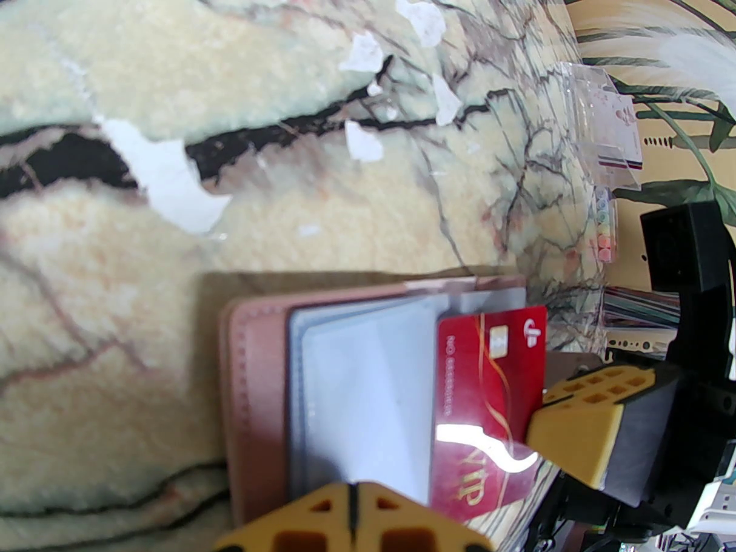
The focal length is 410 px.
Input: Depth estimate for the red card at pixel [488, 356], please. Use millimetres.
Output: 132 mm
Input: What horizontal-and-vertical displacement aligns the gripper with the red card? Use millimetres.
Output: 54 mm right and 4 mm up
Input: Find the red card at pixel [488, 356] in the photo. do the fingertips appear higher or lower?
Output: lower
